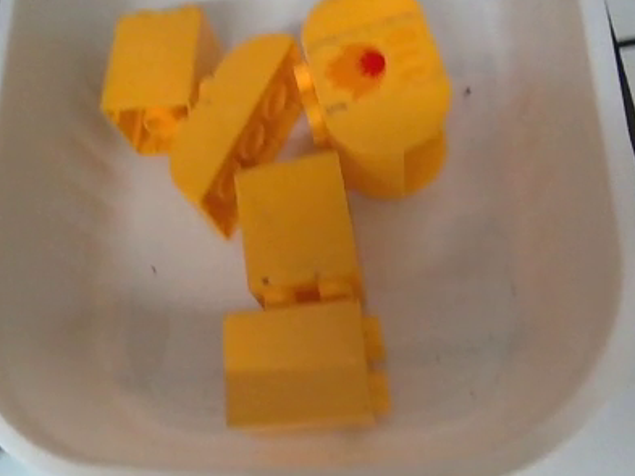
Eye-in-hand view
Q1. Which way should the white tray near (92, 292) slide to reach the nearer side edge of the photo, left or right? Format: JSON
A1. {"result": "left"}

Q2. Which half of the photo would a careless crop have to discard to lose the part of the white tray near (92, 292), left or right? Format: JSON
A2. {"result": "left"}

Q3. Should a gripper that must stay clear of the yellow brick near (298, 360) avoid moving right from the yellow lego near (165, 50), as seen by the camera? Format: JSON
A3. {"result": "yes"}

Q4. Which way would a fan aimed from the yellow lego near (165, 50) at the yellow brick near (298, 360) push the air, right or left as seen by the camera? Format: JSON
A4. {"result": "right"}

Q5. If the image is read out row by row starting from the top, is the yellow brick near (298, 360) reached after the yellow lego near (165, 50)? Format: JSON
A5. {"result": "yes"}

